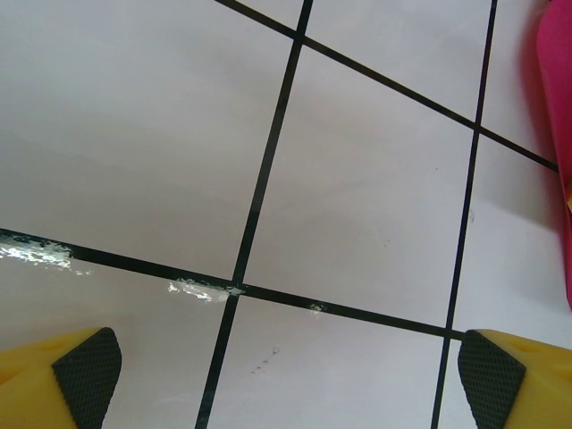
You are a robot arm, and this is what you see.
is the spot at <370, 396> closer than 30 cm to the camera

Yes.

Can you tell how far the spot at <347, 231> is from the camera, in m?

0.141 m.

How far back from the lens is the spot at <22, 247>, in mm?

100 mm.

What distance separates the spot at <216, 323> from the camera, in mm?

119 mm.

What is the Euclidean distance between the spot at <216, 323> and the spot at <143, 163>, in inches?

2.3 in.

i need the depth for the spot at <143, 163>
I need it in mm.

114 mm.

